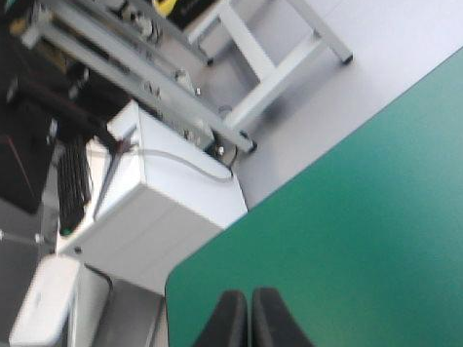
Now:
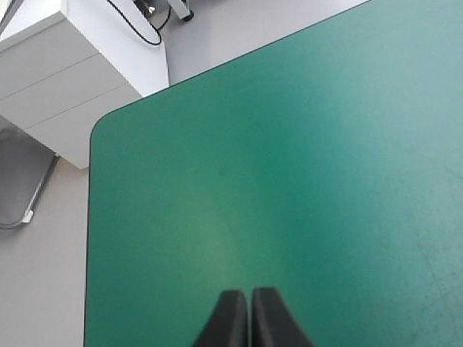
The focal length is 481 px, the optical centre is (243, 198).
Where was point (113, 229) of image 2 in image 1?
out of view
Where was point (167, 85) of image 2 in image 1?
[245, 210]
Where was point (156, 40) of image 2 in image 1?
[228, 176]
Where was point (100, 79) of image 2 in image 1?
[184, 224]
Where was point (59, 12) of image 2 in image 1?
[140, 183]
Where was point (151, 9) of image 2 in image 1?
[221, 150]
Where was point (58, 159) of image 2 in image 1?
[164, 299]
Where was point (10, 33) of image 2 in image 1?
[105, 209]
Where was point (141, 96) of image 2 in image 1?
[222, 228]
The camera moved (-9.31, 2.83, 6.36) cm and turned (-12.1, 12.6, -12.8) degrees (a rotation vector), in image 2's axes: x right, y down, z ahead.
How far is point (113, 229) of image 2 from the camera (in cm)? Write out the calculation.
Match in image 1: out of view, so can't triangulate
Depth: about 56.4 cm
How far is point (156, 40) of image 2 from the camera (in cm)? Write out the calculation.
Match in image 1: (228, 176)
Lens distortion: small
Corrected for the turn = (228, 176) rotated by (12.1, -12.6, 12.8) degrees = (135, 54)
Disparity in x = 135 - 156 = -21 px
Pixels from centre = 135 - 243 = -108 px
Depth = (focal length * move right - pixels from centre * move ahead) / disparity = (481 * (-9.31) - (-108) * 6.36) / (-21) = (-4478.11 - (-686.88)) / (-21) = -3791.23 / (-21) = 180.5 cm
